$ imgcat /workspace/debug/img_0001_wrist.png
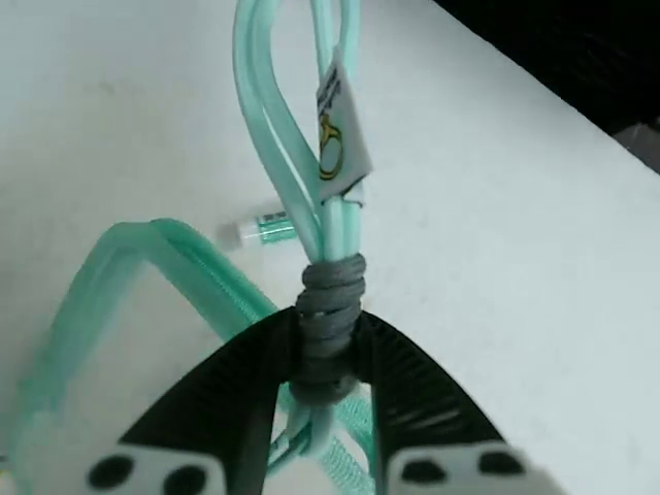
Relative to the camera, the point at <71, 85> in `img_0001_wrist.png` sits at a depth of 12.6 inches.
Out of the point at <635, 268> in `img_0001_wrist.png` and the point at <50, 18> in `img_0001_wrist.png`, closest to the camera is the point at <50, 18> in `img_0001_wrist.png`.
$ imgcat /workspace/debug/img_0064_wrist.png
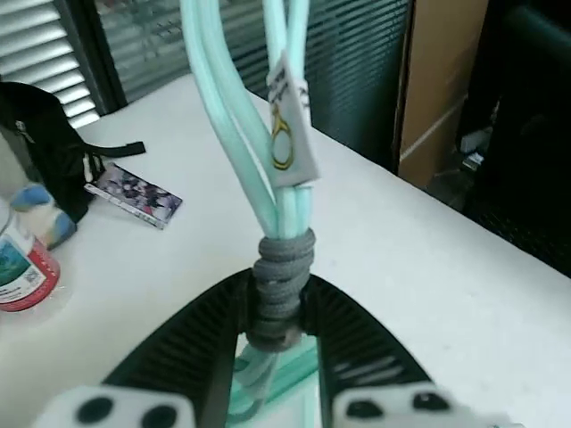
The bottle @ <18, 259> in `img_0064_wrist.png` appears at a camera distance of 14.8 inches.
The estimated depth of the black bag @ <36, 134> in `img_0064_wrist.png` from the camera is 17.6 inches.
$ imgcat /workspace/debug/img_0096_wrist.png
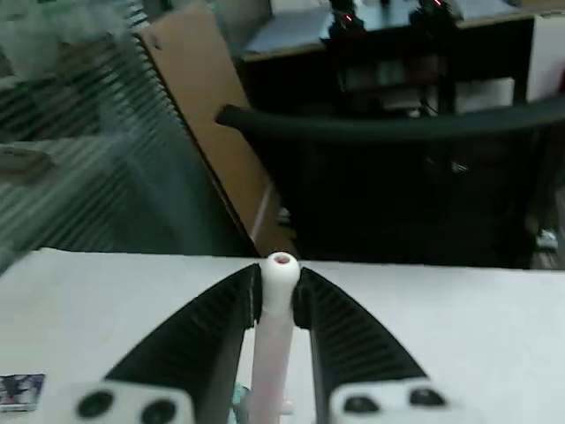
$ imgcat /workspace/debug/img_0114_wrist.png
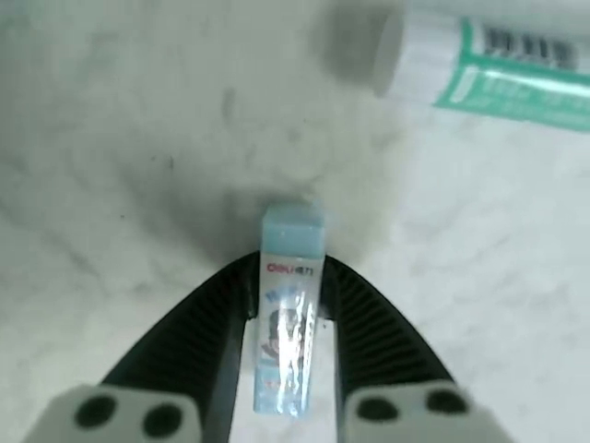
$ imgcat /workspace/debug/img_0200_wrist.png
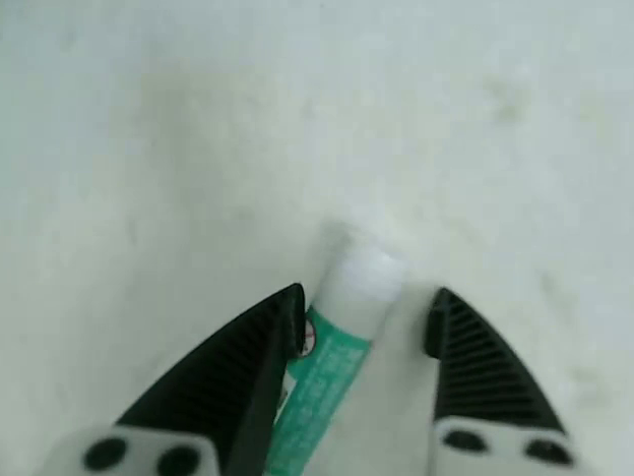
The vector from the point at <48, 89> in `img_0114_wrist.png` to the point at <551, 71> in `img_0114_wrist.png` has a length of 5.0 inches.
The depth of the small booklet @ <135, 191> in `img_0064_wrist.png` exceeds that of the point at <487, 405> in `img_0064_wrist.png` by 6.0 inches.
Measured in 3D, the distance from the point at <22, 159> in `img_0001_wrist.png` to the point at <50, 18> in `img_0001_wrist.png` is 4.1 inches.
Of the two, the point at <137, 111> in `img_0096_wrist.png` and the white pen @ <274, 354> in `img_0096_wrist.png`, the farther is the point at <137, 111> in `img_0096_wrist.png`.
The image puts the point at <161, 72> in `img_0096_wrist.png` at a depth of 40.3 inches.
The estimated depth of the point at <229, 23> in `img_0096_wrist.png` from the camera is 57.1 inches.
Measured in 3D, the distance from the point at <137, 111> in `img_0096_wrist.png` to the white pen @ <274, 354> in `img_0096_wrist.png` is 41.4 inches.
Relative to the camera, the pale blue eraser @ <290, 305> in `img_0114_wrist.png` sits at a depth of 4.7 inches.
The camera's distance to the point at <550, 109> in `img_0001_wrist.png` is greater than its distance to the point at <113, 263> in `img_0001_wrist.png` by 3.9 inches.
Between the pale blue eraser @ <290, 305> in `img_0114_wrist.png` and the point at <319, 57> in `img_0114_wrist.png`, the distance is 2.7 inches.
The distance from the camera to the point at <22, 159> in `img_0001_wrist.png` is 12.1 inches.
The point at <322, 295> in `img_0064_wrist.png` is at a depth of 4.8 inches.
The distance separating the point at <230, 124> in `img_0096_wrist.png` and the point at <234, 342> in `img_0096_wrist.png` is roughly 20.4 inches.
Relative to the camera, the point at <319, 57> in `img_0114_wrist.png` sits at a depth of 4.4 inches.
